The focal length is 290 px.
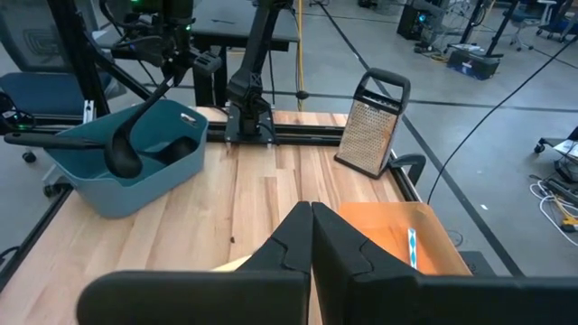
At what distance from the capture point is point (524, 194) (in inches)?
82.77

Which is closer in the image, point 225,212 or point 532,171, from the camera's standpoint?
point 225,212

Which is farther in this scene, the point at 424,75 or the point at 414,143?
the point at 424,75

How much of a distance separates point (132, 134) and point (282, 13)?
1010mm

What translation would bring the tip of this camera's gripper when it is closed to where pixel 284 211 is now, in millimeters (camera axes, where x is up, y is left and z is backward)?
(-80, 15, -504)

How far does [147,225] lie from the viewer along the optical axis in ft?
1.82

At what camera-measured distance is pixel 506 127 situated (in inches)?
112.41

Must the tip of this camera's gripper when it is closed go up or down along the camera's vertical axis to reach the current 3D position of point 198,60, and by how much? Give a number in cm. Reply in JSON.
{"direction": "up", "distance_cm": 20.8}

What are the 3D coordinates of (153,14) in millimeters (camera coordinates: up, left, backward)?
(246, 218, -476)

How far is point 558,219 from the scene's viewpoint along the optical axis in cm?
192.1

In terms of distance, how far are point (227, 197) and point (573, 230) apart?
7.682 feet

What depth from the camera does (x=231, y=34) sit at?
1.07 meters

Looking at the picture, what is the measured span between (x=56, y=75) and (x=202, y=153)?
160.7 centimetres

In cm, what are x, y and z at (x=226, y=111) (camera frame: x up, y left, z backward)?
(16.1, 18.2, -88.8)

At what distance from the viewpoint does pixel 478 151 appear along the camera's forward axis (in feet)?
8.20

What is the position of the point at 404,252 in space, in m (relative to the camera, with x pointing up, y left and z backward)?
(-0.168, -0.227, -0.559)

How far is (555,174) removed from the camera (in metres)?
2.31

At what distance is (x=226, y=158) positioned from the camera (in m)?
0.73

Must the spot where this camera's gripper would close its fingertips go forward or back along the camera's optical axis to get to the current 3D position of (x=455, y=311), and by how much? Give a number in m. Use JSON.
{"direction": "back", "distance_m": 0.074}

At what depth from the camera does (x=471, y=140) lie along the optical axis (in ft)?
8.60

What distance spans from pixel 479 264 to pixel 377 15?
21.078 feet

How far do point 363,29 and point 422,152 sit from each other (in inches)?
144.48

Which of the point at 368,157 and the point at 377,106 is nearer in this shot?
the point at 377,106

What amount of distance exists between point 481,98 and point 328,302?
4044mm

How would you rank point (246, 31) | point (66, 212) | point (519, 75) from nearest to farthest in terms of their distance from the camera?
point (66, 212) → point (246, 31) → point (519, 75)

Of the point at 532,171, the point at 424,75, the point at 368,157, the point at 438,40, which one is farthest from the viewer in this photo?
the point at 438,40

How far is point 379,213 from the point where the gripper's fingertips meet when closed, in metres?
0.51
